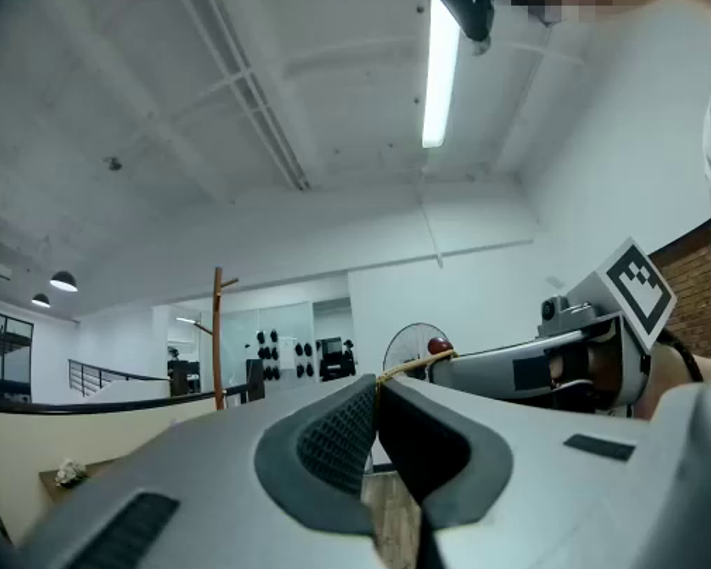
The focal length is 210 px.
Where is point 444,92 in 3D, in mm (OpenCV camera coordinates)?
(627, -1405, 1130)

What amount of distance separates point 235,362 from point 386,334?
12.791 feet

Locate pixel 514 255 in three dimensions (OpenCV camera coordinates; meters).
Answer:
(1.880, -0.328, 2.118)

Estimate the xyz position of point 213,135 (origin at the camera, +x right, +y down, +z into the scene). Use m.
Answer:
(-1.679, -1.683, 1.903)

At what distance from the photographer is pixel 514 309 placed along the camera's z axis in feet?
6.576

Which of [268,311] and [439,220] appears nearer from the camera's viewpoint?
[439,220]

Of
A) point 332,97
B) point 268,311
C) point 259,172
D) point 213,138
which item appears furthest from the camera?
point 268,311

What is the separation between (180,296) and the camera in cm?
271.2

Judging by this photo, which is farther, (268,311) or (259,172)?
(268,311)

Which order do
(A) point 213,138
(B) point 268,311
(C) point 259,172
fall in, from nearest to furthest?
(A) point 213,138 → (C) point 259,172 → (B) point 268,311

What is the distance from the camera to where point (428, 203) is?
2.417 meters

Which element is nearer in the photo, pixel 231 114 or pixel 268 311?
pixel 231 114

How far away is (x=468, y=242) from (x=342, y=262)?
57.89 inches

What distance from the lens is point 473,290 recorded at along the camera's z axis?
2.124 m

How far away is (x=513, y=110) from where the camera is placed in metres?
1.522

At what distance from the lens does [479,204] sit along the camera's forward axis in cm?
230.9

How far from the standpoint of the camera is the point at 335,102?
170.6 cm

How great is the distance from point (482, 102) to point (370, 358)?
2.928 metres

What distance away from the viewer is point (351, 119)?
190.9 cm

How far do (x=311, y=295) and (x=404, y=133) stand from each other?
3.293m

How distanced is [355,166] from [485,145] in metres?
1.692

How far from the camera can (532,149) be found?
1829mm

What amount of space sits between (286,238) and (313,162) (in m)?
0.996
